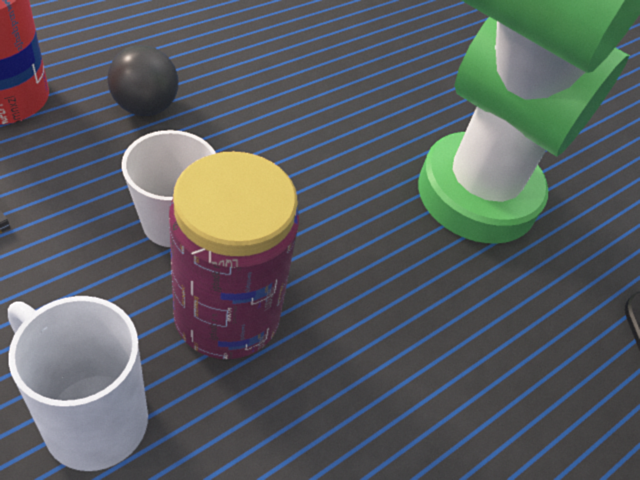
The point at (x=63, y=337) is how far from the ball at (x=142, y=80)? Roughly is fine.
28 centimetres
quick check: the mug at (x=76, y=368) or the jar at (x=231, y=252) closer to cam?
the jar
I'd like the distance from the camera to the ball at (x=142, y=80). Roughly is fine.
62 centimetres
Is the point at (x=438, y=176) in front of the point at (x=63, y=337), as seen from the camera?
no
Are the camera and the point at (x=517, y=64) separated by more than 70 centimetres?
no
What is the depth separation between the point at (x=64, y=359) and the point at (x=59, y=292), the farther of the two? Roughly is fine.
8 centimetres
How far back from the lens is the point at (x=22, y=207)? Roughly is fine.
58 centimetres
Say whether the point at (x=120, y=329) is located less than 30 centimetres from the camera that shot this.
no
